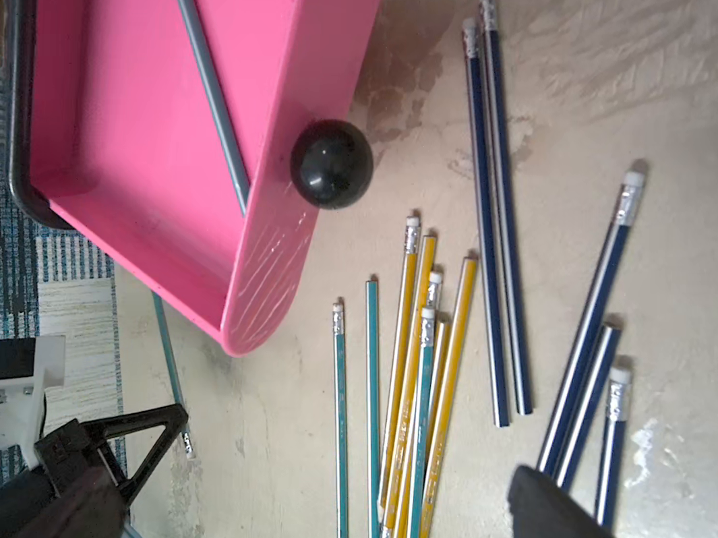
the black knob how wide
Report lengths in cm. 3.0cm
From this vantage point, how far off is the black knob, in cm? 16.0cm
